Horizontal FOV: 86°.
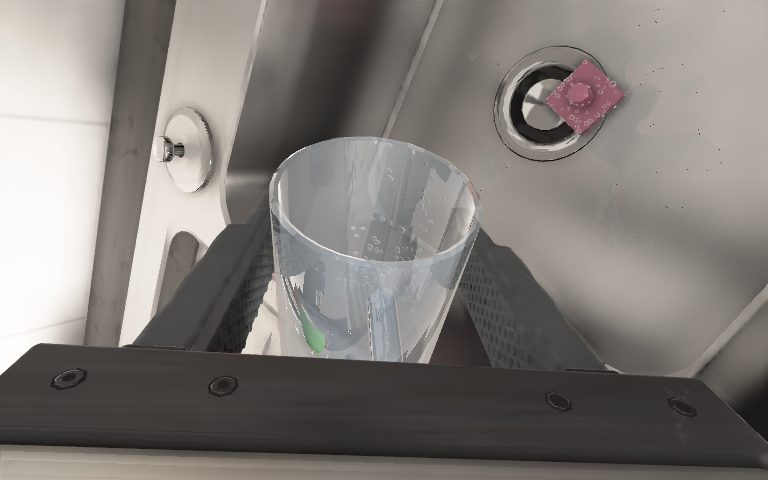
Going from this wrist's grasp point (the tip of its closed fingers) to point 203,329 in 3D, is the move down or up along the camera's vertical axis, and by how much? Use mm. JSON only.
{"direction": "down", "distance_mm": 30}

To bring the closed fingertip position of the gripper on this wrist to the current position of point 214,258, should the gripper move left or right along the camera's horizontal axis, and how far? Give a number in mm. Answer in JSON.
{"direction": "left", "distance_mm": 46}

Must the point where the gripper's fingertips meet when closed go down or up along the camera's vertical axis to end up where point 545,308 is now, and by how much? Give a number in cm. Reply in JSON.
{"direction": "down", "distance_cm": 3.0}

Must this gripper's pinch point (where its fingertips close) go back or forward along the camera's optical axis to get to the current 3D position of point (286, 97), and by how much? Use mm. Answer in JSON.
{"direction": "forward", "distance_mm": 113}

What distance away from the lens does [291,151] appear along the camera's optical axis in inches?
13.97

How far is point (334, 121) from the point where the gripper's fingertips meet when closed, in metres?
0.194

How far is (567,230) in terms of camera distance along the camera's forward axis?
345 mm

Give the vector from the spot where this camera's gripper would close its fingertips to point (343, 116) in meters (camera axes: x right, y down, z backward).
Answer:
(-0.029, -0.104, -0.169)

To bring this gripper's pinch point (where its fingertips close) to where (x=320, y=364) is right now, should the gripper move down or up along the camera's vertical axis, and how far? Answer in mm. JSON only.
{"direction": "down", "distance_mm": 32}

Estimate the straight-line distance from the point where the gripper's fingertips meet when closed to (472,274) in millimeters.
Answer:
67

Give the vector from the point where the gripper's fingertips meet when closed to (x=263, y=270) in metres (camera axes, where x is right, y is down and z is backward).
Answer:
(-0.036, 0.020, 0.058)

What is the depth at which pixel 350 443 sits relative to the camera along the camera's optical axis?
0.061 m

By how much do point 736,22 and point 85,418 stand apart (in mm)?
385

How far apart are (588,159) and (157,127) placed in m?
0.360

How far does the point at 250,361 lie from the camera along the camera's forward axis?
2.94 inches

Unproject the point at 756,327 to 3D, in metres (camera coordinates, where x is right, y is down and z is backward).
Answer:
(0.246, 0.058, -0.273)

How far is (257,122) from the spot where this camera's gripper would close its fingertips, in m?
0.160

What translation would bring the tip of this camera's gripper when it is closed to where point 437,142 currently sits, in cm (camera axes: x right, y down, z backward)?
(6.0, -8.5, -19.2)

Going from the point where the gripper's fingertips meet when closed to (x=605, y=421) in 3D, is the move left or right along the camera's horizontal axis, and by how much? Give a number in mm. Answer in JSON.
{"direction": "right", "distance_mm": 46}

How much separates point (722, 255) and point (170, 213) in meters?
0.435
